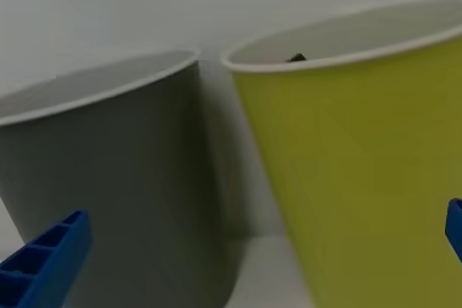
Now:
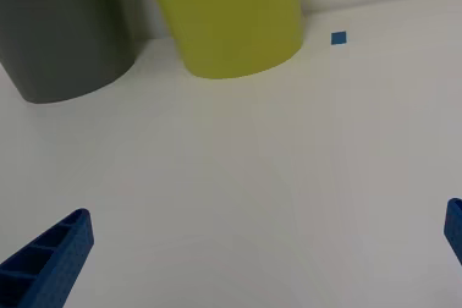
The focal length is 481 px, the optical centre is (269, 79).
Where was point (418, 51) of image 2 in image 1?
out of view
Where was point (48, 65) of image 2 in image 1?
out of view
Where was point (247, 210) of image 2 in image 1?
out of view
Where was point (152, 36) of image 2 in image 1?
[253, 230]
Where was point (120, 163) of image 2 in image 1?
out of view
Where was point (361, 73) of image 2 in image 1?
out of view
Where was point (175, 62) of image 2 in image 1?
[297, 296]
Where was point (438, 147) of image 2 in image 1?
out of view
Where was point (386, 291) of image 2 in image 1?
out of view
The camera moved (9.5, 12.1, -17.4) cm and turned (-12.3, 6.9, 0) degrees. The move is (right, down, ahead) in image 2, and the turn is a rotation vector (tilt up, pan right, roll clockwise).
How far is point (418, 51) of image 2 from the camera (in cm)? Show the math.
Match in image 1: out of view, so can't triangulate
Estimated depth ≈ 52.7 cm
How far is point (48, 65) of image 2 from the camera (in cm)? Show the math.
Match in image 1: out of view, so can't triangulate
Estimated depth ≈ 56.7 cm
